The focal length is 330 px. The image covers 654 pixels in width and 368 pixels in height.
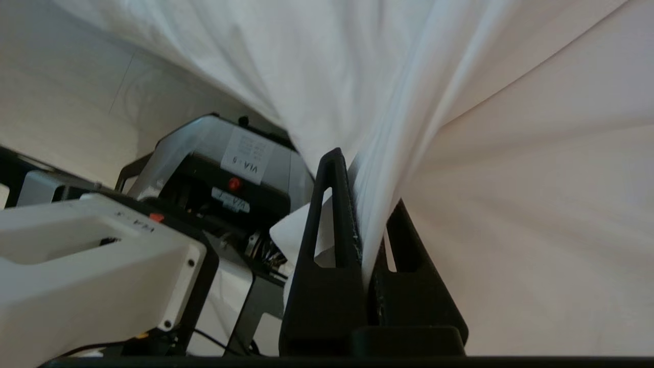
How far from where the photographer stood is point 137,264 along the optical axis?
14.38 inches

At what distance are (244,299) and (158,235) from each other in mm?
146

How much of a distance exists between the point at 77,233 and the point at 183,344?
0.206 metres

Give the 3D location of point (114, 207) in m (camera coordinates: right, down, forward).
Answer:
(-0.303, 0.031, 0.464)

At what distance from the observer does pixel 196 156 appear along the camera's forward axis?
815 mm

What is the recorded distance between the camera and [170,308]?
46.0 cm

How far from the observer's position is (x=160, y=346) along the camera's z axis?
46.7 cm

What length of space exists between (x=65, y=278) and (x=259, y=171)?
1.719 ft

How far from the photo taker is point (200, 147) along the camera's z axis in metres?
0.819

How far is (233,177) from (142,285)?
0.429 metres

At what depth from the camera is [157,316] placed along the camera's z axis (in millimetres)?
444

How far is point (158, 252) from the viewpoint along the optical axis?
15.81 inches

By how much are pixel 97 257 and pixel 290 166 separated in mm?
508

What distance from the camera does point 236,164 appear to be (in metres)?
0.795

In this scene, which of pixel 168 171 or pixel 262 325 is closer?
pixel 262 325

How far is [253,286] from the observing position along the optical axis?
17.30 inches

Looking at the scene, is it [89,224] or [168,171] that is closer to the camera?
[89,224]

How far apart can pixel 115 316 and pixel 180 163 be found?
1.695 feet

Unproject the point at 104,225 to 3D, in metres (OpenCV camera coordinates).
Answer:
(-0.291, 0.051, 0.427)

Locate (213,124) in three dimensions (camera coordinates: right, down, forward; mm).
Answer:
(-294, -156, 846)
